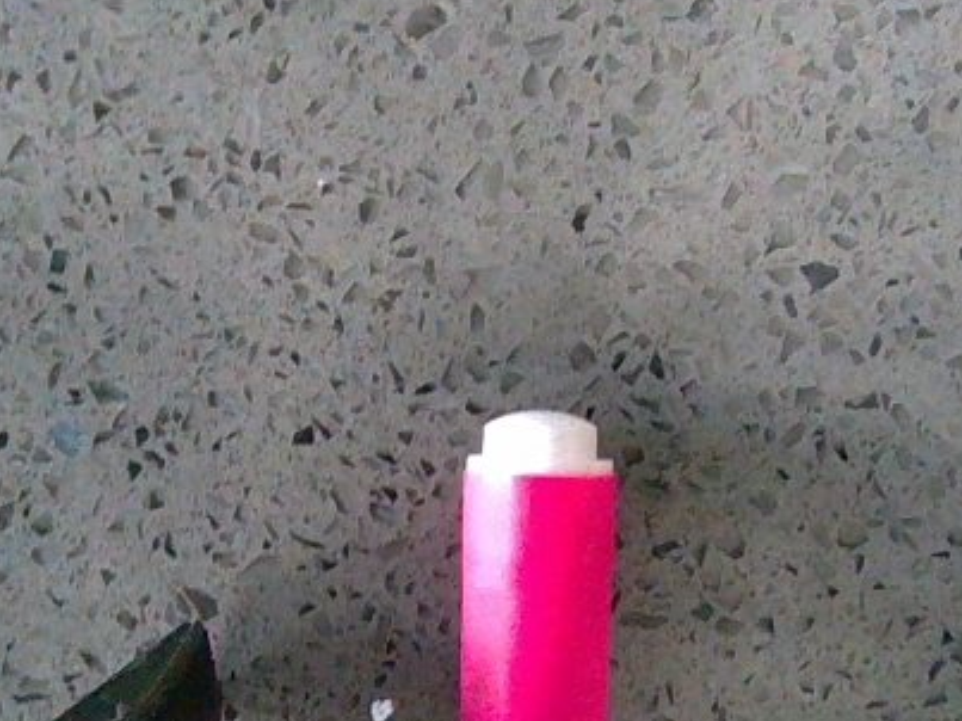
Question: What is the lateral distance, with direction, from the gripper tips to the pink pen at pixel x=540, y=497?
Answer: Close to 0.5 centimetres left.

